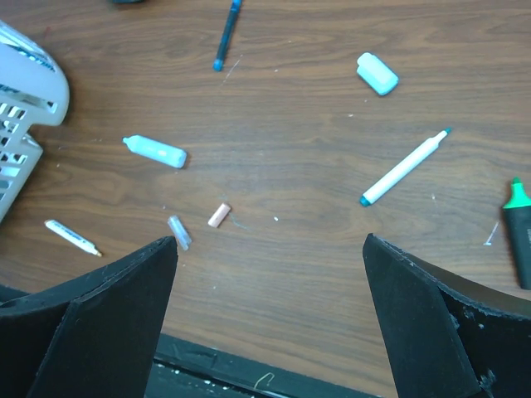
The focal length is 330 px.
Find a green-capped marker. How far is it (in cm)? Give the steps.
Position in the image: (517, 211)
Opposite edges: (516, 177), (516, 267)
Apparent size = 267 - 177 = 90 px
True size ≈ 8.0 cm
Depth = focal length * true size / apparent size = 330 * 8.0 / 90 = 29.3 cm
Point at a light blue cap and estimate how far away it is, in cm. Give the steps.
Position in the image: (373, 70)
Opposite edges: (359, 57), (392, 89)
Apparent size = sqrt((392 - 359)^2 + (89 - 57)^2) = 46 px
True size ≈ 4.8 cm
Depth = focal length * true size / apparent size = 330 * 4.8 / 46 = 34.4 cm
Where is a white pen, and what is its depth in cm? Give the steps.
Position in the image: (426, 148)
Opposite edges: (362, 203), (450, 127)
Apparent size = sqrt((450 - 362)^2 + (203 - 127)^2) = 116 px
True size ≈ 11.3 cm
Depth = focal length * true size / apparent size = 330 * 11.3 / 116 = 32.1 cm
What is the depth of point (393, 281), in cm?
11.3
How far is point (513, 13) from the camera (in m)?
0.31
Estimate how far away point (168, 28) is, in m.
0.44
